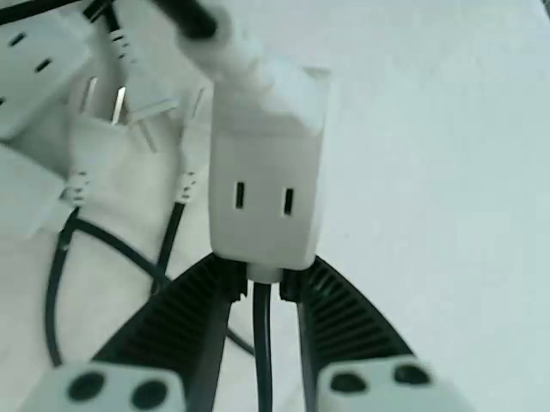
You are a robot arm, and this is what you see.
<question>What's the depth to the spot at pixel (16,390)? Use cm.</question>
<answer>17cm</answer>
<question>If you measured from the camera, would the spot at pixel (178,346) or the spot at pixel (174,263) be closer?</question>
<answer>the spot at pixel (178,346)</answer>
<question>Is the spot at pixel (406,136) nearer than 30cm to the camera or not? True or false?</question>
<answer>true</answer>
<question>Checking: how far is the spot at pixel (384,176) from my camera right now? Use cm.</question>
<answer>24cm</answer>
<question>What's the depth of the spot at pixel (20,93) in this frame? Use cm.</question>
<answer>14cm</answer>
<question>So how far away from us is the spot at pixel (273,162) in this picture? Use cm.</question>
<answer>10cm</answer>
<question>Estimate the distance that separates the spot at pixel (16,390) and the spot at pixel (384,176). Use cm.</question>
<answer>22cm</answer>
